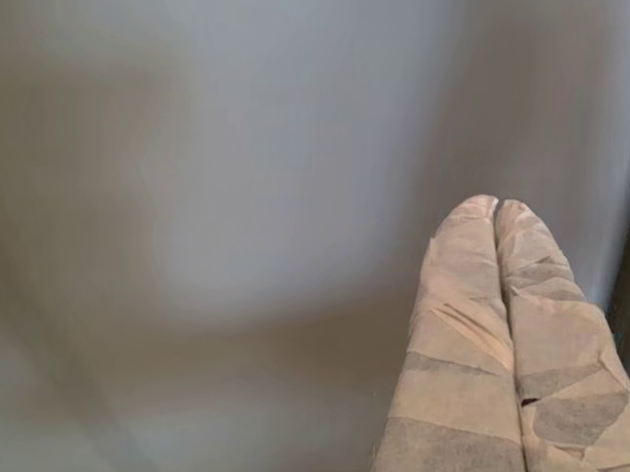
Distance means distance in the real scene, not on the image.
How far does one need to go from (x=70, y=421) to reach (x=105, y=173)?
170 mm

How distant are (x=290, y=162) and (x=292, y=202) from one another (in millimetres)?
28

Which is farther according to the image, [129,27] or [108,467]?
[108,467]

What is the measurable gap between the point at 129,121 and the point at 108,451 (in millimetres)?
234

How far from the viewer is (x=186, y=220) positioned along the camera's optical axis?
360mm

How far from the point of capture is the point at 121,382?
0.402 metres

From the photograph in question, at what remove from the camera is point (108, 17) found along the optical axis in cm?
28.4

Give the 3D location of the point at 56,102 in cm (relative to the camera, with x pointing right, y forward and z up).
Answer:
(-10.7, 29.5, 5.6)

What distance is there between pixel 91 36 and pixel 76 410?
22.4cm

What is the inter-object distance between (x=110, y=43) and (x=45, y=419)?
0.755 feet

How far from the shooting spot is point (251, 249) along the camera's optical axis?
0.395 m

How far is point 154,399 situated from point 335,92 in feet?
0.740

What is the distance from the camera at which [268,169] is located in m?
0.368

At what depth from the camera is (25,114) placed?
292mm

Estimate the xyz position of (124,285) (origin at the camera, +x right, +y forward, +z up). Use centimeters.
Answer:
(-9.9, 36.3, -2.7)

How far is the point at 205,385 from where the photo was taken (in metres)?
0.445

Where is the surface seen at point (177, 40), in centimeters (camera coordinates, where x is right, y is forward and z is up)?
(-5.9, 30.3, 8.8)

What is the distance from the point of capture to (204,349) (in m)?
0.423

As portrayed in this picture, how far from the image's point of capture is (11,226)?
0.317m
